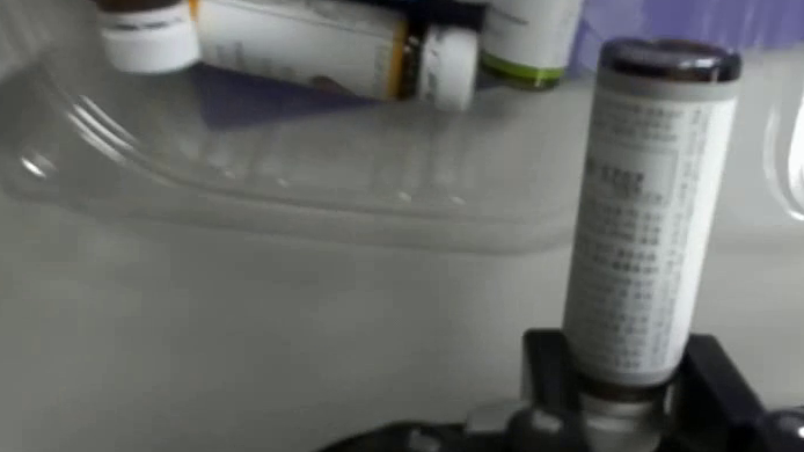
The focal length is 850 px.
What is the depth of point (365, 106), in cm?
25.2
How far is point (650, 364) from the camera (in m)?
0.159
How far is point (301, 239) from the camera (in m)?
0.278
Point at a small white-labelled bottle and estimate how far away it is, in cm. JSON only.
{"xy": [665, 82], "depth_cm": 13.9}
